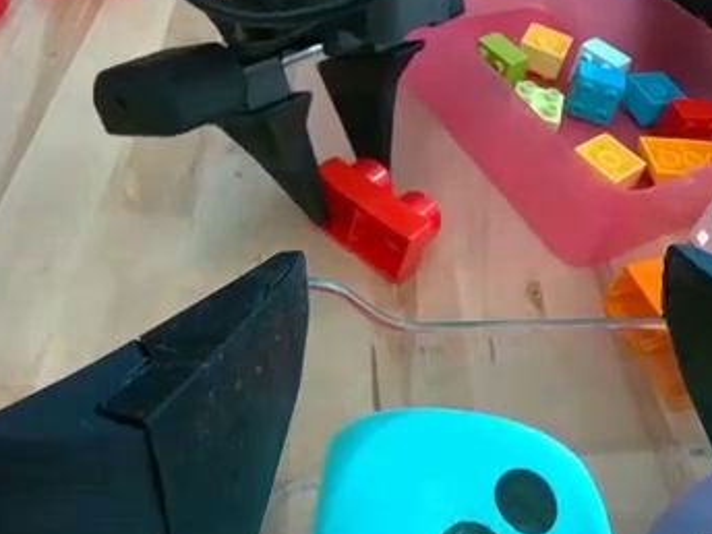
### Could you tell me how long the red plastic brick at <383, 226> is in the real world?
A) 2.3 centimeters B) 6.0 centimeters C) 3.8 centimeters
B

